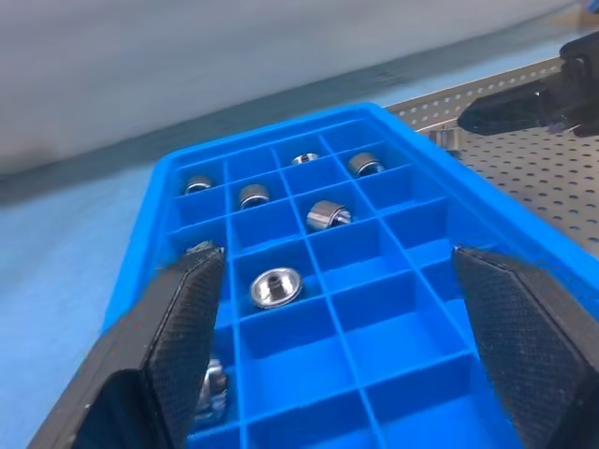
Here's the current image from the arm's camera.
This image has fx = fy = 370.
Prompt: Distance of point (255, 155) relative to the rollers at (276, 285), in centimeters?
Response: Approximately 18.7 centimeters.

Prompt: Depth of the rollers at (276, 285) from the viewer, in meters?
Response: I'd say 0.233 meters.

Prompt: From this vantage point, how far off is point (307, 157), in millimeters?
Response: Its depth is about 371 millimeters.

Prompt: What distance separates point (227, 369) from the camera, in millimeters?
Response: 203 millimeters, roughly.

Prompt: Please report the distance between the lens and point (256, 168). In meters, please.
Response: I'd say 0.378 meters.

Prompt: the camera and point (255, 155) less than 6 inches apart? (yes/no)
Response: no

